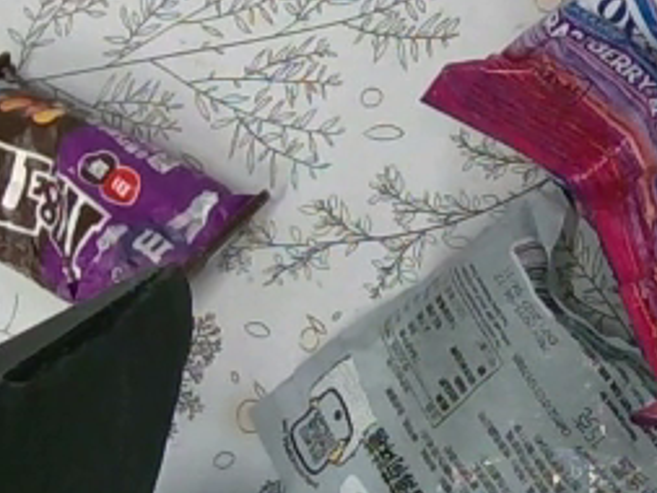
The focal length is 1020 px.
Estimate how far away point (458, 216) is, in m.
0.26
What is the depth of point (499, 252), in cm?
23.9
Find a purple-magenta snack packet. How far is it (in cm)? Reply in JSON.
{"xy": [48, 190], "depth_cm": 28.1}
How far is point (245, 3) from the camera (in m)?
0.30
